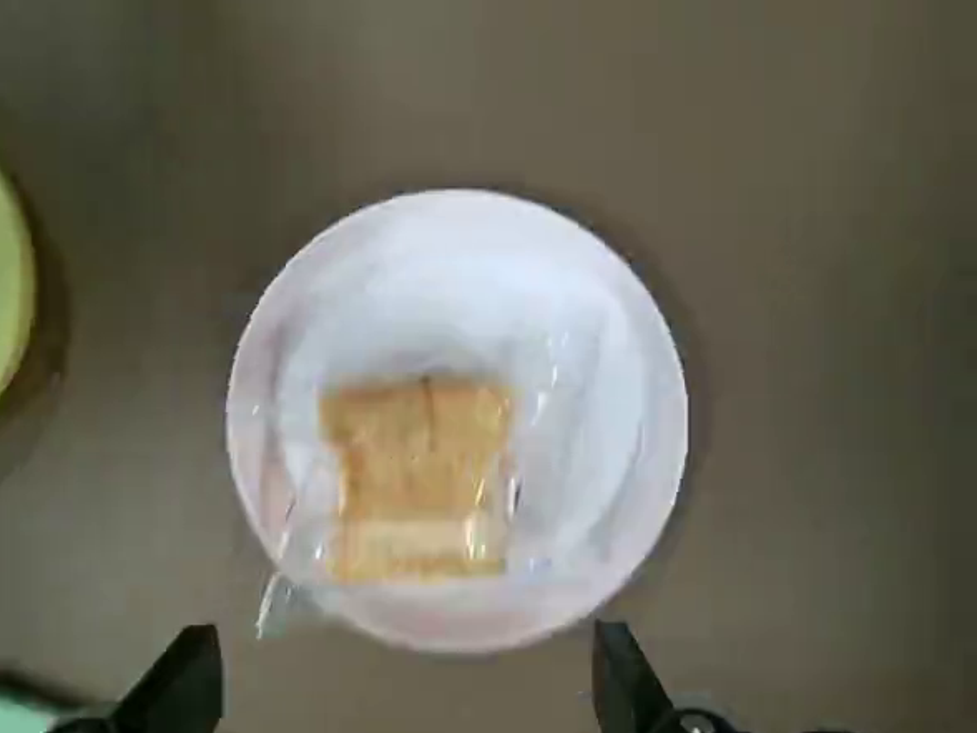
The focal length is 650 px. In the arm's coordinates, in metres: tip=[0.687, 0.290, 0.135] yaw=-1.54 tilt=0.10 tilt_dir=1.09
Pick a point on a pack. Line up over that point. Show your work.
Pack: at (411, 472)
Spot straight below the gripper: (453, 510)
Gap right in the image ~ -0.017 m
Gap up in the image ~ 0.017 m
Image right, in the arm's axes = (cos(yaw), sin(yaw)) = (cos(-1.54), sin(-1.54)) = (0.031, -1.000)
Image up, in the arm's axes = (-sin(yaw), cos(yaw)) = (1.000, 0.031)
Move = gap right * image right + gap up * image up = -0.017 * (0.031, -1.000) + 0.017 * (1.000, 0.031) = (0.016, 0.018) m
Target = tip + move = (0.687, 0.290) + (0.016, 0.018) = (0.703, 0.308) m
Length of the move = sqrt(0.016**2 + 0.018**2) = 0.024 m
Already lined up (within 0.02 m)? 0.024 >= 0.02, so no
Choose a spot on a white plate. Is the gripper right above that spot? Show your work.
White plate: at (612, 333)
Spot straight below the gripper: (453, 510)
Gap right in the image ~ 0.066 m
Gap up in the image ~ 0.074 m
Image right, in the arm's axes = (cos(yaw), sin(yaw)) = (cos(-1.54), sin(-1.54)) = (0.031, -1.000)
Image up, in the arm's axes = (-sin(yaw), cos(yaw)) = (1.000, 0.031)
Move = gap right * image right + gap up * image up = 0.066 * (0.031, -1.000) + 0.074 * (1.000, 0.031) = (0.076, -0.064) m
Target = tip + move = (0.687, 0.290) + (0.076, -0.064) = (0.763, 0.226) m
Length of the move = sqrt(0.076**2 + (-0.064)**2) = 0.099 m
Lined up (within 0.02 m)? 0.099 >= 0.02, so no
